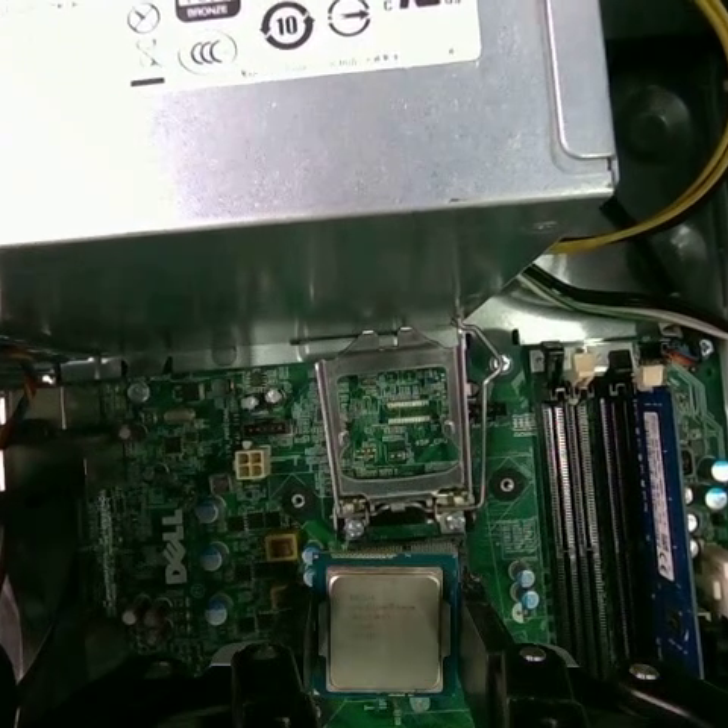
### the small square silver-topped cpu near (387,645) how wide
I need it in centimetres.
2.8 centimetres.

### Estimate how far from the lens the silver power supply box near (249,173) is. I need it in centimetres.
7.8 centimetres.

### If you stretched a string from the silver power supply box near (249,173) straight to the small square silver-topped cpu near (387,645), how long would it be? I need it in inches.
4.8 inches.

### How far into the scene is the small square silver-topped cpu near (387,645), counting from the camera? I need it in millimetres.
151 millimetres.

